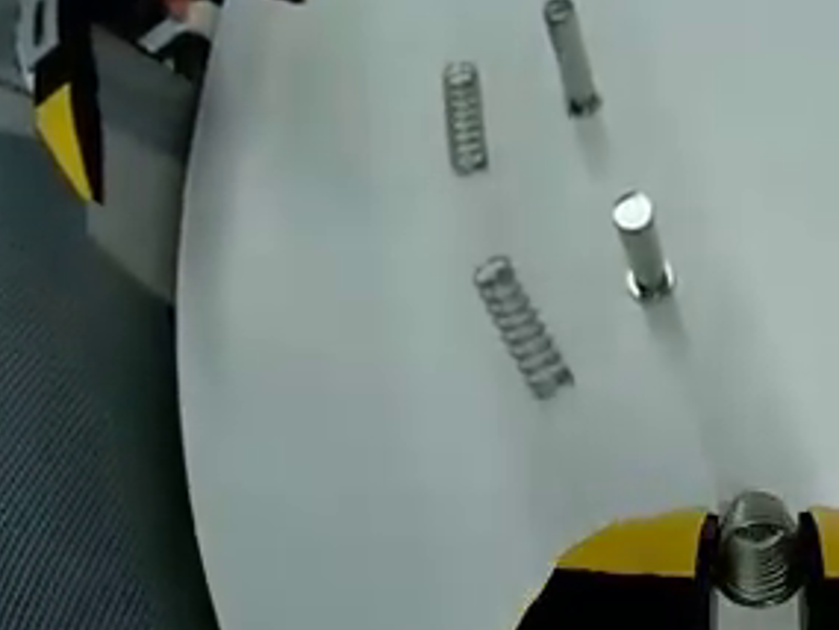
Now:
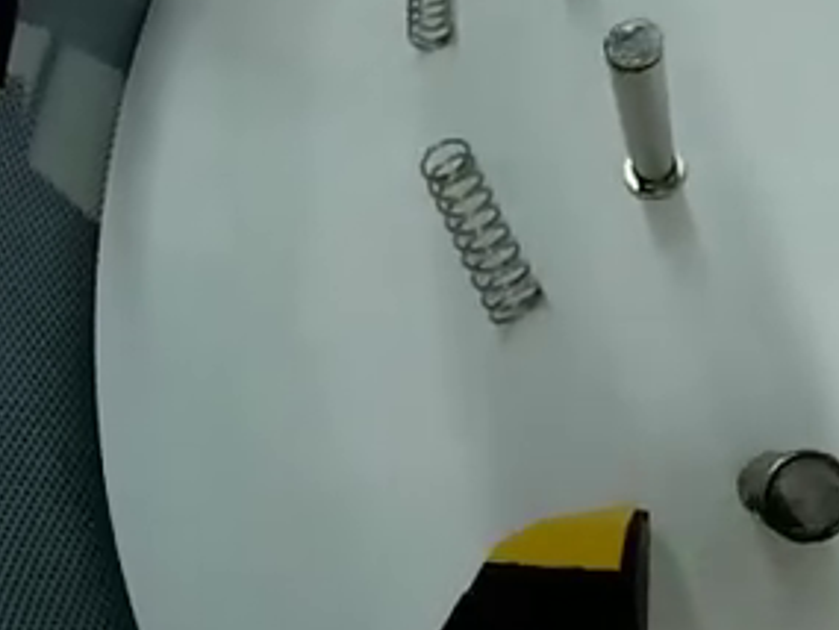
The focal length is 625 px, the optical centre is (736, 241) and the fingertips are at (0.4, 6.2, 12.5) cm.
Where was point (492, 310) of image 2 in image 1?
[533, 388]
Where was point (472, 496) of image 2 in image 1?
[521, 527]
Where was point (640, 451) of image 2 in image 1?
[648, 491]
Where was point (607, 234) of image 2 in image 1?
[619, 325]
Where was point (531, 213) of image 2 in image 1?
[559, 311]
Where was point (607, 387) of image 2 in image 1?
[622, 443]
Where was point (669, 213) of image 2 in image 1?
[665, 312]
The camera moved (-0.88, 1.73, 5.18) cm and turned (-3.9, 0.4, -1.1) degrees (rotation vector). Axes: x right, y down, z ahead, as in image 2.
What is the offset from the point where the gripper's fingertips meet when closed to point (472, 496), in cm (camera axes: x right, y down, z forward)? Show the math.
Same point in image 1: (521, 527)
Lens distortion: large, but it mostly cancels out here
With the camera's turn undone = (521, 527) rotated by (3.9, -0.4, 1.1) degrees = (517, 474)
Disparity in x = 517 - 472 = 45 px
Pixels from centre = 517 - 736 = -219 px
Depth = (focal length * move right - pixels from centre * move ahead) / disparity = (625 * (-0.88) - (-219) * 5.18) / 45 = (-550 - (-1134.42)) / 45 = 584.42 / 45 = 13.0 cm
Right of the camera: about -6.2 cm
Down from the camera: about 6.0 cm
Offset = (right, down, depth) - fingertips = (-6.2, 6.0, 13.0) - (0.4, 6.2, 12.5) = (-6.6, -0.2, 0.5) cm
Between the fingers? no
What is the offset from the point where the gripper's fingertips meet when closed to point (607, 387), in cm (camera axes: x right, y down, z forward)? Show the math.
Same point in image 1: (622, 443)
Lens distortion: too large to triangulate
Estimated depth: about 14.7 cm
Right of the camera: about -3.1 cm
Down from the camera: about 3.6 cm
Offset = (right, down, depth) - fingertips = (-3.1, 3.6, 14.7) - (0.4, 6.2, 12.5) = (-3.5, -2.6, 2.2) cm
Between the fingers? no
